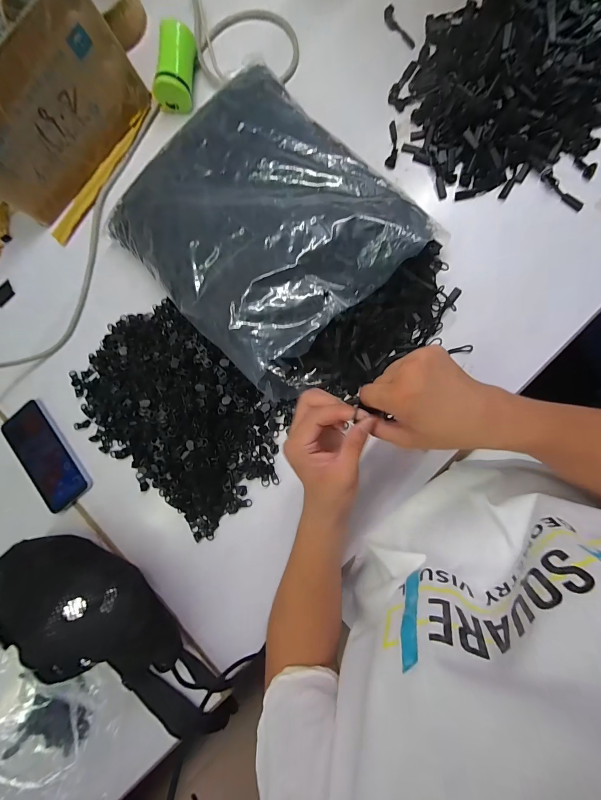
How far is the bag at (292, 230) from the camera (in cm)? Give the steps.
Endpoints: (117, 202), (318, 386)
Actual span ≈ 32.5 cm
Apparent span = √((318 − 117)² + (386 − 202)²) = 273 px
Focal length ≈ 310 px
Distance from the camera = focal length × actual span ÷ apparent span = 310 × 32.5 ÷ 273 = 36.9 cm
